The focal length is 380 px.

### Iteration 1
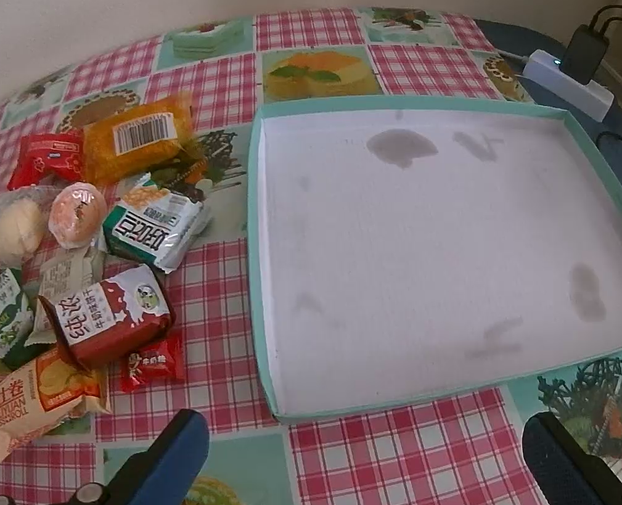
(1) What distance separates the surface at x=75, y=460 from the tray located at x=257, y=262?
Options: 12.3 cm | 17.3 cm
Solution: 17.3 cm

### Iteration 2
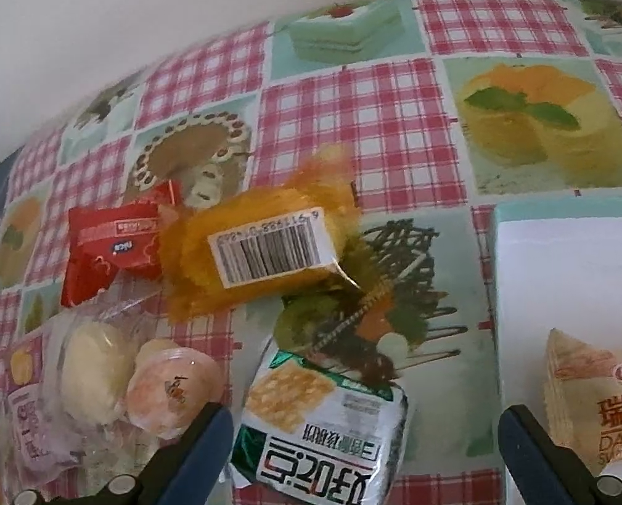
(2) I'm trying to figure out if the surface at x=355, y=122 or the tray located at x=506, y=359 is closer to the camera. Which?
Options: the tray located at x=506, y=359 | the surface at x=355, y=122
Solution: the tray located at x=506, y=359
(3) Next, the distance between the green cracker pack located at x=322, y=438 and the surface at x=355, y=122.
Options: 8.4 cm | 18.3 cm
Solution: 18.3 cm
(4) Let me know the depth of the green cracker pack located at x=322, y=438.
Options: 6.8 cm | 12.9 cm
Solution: 12.9 cm
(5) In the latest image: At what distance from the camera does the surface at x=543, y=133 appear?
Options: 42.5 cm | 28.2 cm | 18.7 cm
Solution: 18.7 cm

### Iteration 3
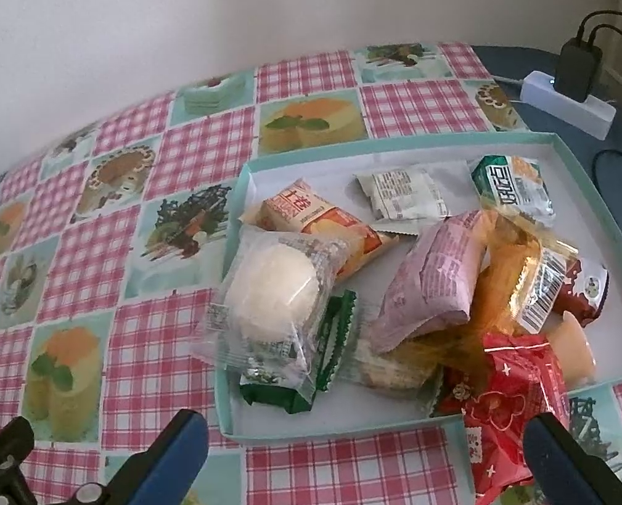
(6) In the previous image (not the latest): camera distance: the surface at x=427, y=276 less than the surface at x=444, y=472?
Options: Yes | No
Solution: No
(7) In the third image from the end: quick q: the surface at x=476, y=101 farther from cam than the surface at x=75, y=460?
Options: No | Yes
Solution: Yes
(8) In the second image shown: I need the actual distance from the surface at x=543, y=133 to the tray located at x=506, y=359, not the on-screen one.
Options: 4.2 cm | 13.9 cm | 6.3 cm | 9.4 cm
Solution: 13.9 cm
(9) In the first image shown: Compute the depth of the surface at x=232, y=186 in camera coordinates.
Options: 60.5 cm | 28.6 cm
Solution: 28.6 cm
